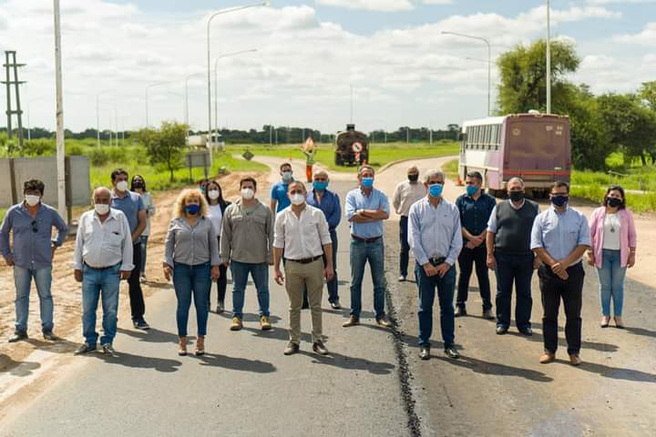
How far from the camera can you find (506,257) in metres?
9.70

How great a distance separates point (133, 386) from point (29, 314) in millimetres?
4265

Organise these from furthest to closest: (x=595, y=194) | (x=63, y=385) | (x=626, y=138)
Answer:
1. (x=626, y=138)
2. (x=595, y=194)
3. (x=63, y=385)

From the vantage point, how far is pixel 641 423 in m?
6.48

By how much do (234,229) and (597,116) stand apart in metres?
57.5

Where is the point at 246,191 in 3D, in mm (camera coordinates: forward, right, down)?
(9680, -952, -314)

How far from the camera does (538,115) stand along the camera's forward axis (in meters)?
29.3

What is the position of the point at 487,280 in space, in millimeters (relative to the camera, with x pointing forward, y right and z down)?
(10711, 2065, 806)

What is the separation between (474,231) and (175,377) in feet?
14.8

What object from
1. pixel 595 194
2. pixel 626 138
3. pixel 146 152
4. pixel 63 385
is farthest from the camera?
pixel 626 138

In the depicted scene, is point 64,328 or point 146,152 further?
point 146,152

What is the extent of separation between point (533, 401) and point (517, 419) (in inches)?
21.2

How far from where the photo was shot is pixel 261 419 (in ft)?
21.3

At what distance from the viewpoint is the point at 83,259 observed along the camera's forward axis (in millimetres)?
8867

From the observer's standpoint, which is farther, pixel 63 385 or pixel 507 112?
pixel 507 112

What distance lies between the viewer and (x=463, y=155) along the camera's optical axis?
1513 inches

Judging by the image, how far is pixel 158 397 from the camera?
23.4ft

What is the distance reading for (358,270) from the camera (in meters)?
10.1

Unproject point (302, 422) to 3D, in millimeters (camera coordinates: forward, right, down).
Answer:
(6398, -200, 1578)

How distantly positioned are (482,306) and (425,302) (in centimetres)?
249

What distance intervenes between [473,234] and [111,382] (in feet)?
16.5

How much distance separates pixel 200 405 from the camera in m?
6.90

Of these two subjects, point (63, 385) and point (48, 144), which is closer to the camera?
point (63, 385)
